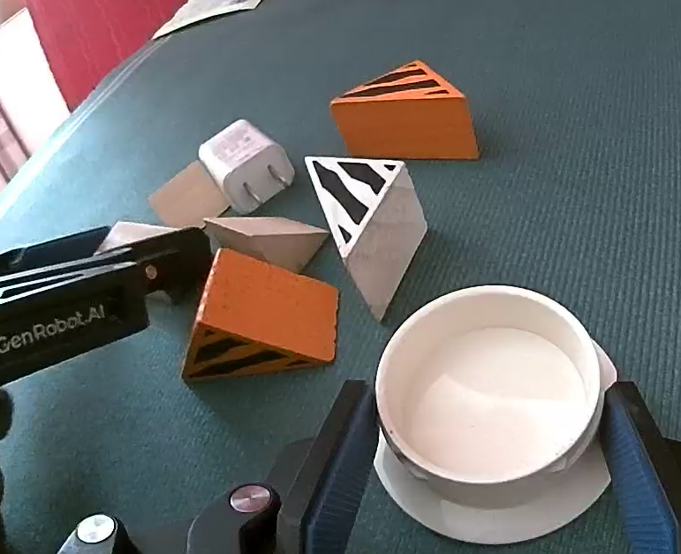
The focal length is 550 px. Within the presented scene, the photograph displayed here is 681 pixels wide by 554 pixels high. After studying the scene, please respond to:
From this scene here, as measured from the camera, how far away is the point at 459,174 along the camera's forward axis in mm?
200

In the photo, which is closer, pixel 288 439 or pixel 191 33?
pixel 288 439

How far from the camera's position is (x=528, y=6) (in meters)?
0.281

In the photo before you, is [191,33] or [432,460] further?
[191,33]

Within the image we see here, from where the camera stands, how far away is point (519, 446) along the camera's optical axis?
10.9cm

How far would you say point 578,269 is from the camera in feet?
0.496

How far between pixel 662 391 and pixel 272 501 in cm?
9.7

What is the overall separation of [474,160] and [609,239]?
67 millimetres

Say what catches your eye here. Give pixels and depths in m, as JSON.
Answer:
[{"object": "white round dish", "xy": [486, 395], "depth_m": 0.120}]

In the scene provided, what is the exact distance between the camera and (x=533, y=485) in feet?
0.338

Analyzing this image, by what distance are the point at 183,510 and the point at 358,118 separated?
155 millimetres

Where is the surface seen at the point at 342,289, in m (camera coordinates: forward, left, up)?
(0.184, -0.001, -0.004)

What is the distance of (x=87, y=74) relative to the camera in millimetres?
799

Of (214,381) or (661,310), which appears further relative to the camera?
(214,381)

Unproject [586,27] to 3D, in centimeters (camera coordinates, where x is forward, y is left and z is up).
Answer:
(24.4, -12.3, 13.2)

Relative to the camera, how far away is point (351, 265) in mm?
152

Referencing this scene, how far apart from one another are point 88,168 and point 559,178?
317 mm

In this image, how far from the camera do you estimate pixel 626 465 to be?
8.7 centimetres
